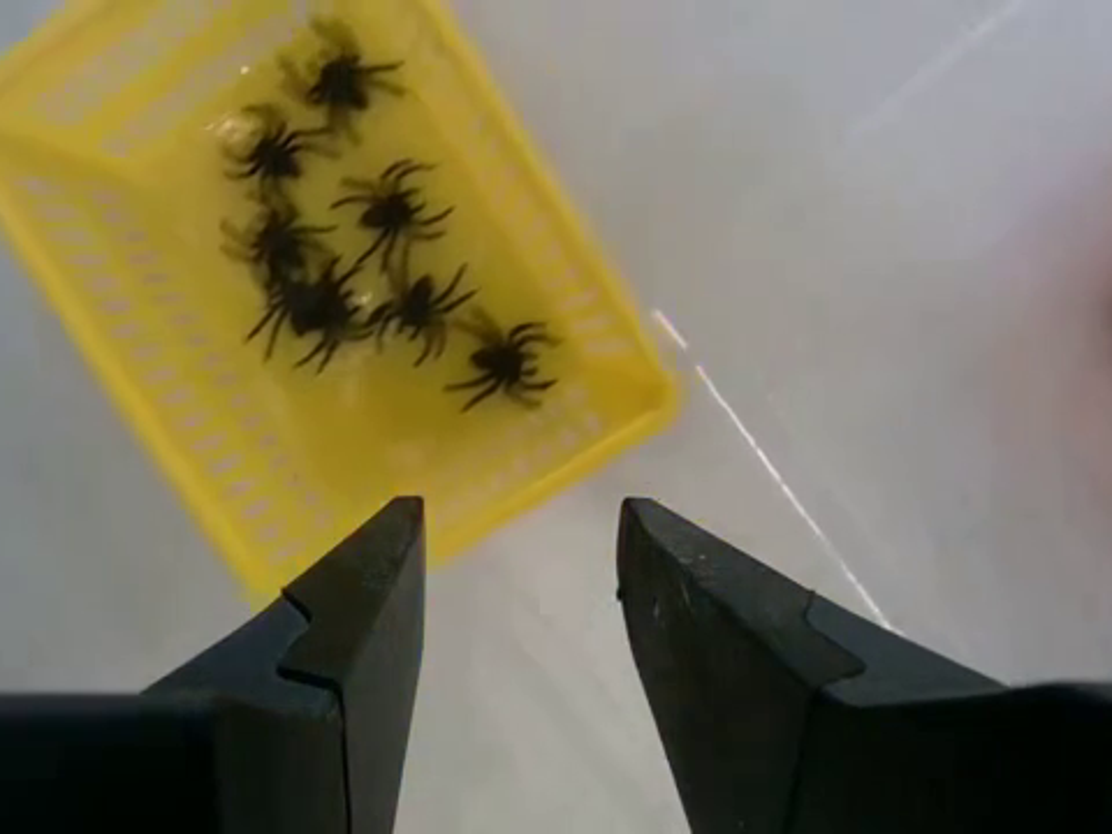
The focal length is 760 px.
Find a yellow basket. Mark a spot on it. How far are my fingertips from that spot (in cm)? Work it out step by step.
Where the fingertips would meet: at (541, 540), depth ~ 10.9 cm
Yellow basket: at (290, 443), depth ~ 22.5 cm
Ahead = object depth - fingertip depth = 22.5 - 10.9 = 11.6 cm
Right of the fingertips ~ -6.4 cm
Down from the fingertips ~ -0.9 cm
Straight-line distance = sqrt(ahead**2 + right**2 + down**2) = sqrt(11.6**2 + (-6.4)**2 + (-0.9)**2) = 13.3 cm
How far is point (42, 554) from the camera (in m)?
0.24
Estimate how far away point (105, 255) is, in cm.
19.8
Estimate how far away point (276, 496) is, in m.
0.21
